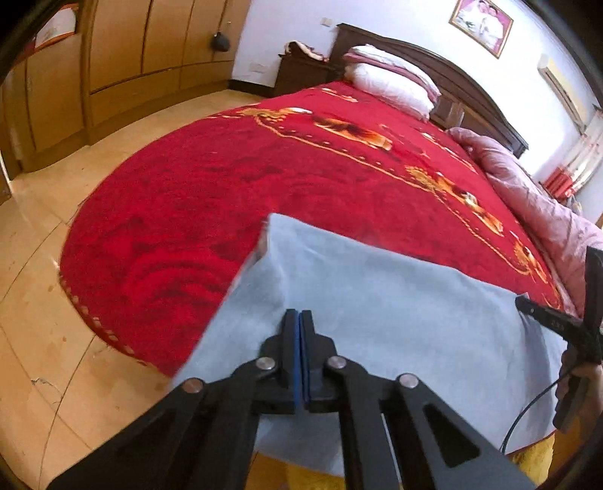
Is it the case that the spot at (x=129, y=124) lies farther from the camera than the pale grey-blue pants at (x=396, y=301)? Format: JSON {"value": true}
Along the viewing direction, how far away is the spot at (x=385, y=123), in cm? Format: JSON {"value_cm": 56.9}
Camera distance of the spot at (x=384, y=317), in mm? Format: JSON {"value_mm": 138}
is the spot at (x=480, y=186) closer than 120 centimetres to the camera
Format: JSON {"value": true}
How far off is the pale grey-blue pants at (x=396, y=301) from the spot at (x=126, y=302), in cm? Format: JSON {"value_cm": 16.8}
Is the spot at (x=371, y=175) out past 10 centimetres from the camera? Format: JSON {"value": true}
